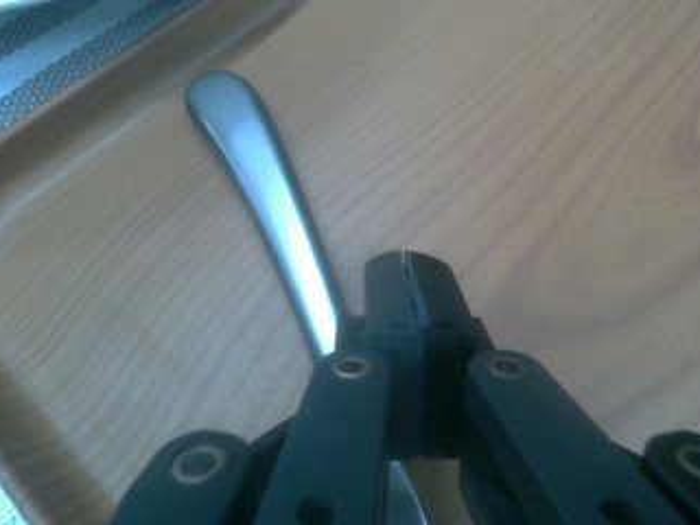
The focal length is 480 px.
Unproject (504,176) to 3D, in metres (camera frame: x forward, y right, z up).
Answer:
(0.127, 0.042, 0.023)

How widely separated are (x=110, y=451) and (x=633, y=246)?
0.445 feet

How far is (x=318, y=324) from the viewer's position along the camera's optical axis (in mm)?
100

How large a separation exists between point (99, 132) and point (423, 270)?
0.095 m

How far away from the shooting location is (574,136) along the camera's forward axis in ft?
0.432

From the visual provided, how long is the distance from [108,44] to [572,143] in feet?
0.449

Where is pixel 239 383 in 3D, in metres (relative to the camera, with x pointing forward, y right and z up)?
(0.110, -0.025, -0.028)

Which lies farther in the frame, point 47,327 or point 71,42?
point 71,42

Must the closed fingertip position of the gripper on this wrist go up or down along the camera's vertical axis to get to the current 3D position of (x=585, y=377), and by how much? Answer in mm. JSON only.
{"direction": "down", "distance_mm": 20}

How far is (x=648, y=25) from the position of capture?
14.5 cm

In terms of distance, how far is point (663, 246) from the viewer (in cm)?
12.2

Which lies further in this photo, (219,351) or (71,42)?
(71,42)

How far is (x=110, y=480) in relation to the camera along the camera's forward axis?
0.337 ft

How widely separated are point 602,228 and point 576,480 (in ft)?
0.295

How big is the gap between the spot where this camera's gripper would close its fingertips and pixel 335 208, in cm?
2.8

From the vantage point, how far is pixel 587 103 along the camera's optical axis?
13.5 centimetres

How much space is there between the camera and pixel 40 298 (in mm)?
114

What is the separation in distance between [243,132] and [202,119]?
12 millimetres

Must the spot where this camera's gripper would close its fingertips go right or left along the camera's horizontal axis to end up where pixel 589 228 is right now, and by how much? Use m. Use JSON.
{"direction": "right", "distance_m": 0.052}

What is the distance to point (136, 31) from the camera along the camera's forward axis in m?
0.141

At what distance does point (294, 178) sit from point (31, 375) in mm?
77

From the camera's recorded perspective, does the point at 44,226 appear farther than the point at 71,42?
No

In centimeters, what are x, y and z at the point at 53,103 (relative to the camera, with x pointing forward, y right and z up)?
(11.9, -7.4, 4.0)

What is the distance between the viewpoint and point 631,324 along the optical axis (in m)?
0.116

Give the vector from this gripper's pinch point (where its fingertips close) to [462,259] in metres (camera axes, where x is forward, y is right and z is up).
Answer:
(0.007, 0.017, 0.008)
